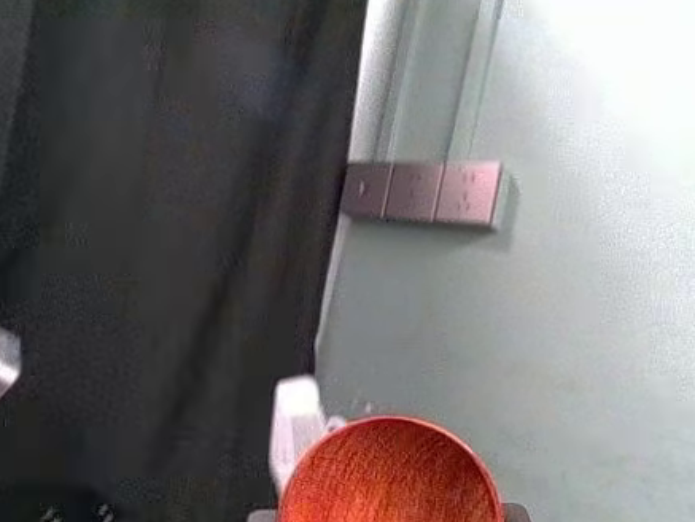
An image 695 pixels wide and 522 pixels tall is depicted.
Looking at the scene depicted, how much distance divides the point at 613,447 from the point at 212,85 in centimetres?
71.2

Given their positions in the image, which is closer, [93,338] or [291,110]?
[93,338]

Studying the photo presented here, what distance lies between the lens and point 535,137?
0.89m

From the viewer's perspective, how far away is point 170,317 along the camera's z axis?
884 mm

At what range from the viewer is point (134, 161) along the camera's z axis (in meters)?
0.83

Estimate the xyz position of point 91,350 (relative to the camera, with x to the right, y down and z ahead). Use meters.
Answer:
(-0.340, 0.119, 0.821)

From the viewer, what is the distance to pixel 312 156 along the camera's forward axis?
988mm

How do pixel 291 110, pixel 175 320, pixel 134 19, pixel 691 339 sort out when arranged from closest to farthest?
pixel 691 339
pixel 134 19
pixel 175 320
pixel 291 110

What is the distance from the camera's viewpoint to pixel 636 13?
84.3 cm

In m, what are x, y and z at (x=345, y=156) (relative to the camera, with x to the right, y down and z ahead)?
(-0.003, -0.165, 1.013)

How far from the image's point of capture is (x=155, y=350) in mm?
874

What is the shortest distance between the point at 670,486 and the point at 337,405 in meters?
0.48

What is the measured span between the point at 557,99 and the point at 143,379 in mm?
694

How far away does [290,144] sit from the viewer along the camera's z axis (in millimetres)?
971

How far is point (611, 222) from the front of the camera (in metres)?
0.80

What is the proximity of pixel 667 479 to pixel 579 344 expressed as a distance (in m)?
0.18

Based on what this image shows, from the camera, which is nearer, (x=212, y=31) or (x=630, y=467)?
(x=630, y=467)

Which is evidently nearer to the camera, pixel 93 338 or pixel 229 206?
pixel 93 338

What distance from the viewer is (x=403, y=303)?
945mm

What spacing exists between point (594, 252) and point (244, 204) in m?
0.49

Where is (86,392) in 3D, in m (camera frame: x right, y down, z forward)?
(-0.349, 0.175, 0.823)

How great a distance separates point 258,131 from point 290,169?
0.07m

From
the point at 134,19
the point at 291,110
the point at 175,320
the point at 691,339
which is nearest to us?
the point at 691,339
